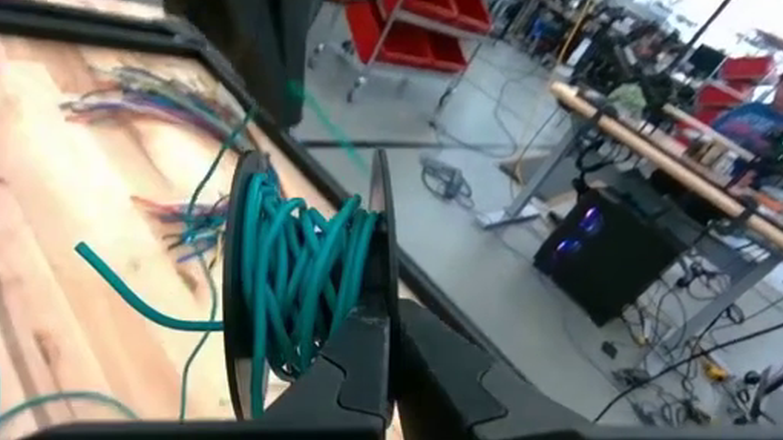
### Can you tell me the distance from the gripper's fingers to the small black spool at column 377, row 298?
roughly 8 millimeters

